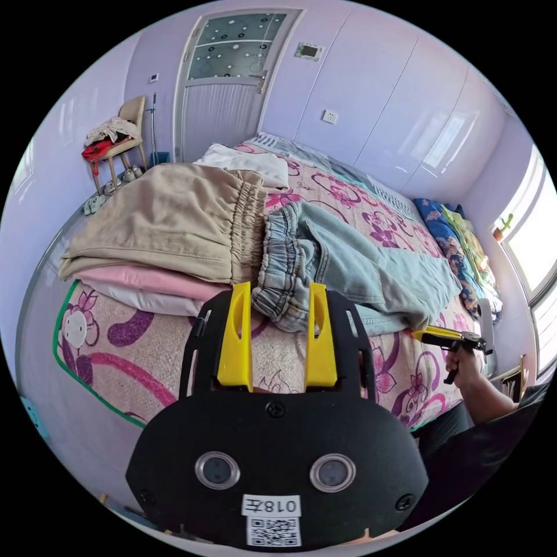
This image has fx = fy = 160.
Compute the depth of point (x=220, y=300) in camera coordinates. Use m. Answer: about 0.098 m
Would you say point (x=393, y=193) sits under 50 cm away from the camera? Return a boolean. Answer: false
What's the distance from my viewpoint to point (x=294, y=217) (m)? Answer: about 0.261 m
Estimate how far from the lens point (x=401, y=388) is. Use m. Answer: about 0.234 m
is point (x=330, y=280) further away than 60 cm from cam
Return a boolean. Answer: false
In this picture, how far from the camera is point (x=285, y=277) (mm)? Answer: about 209 mm
